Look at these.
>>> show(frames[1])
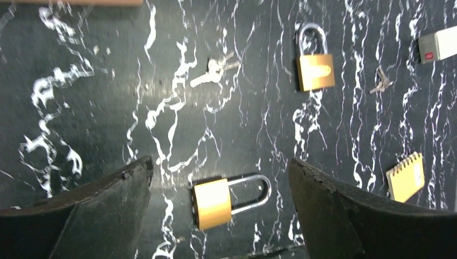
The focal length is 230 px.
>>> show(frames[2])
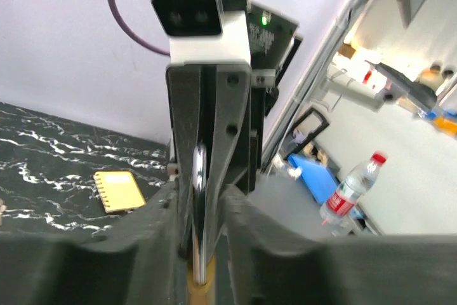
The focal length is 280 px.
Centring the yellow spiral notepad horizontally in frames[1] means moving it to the left.
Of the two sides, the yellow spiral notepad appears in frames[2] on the left.
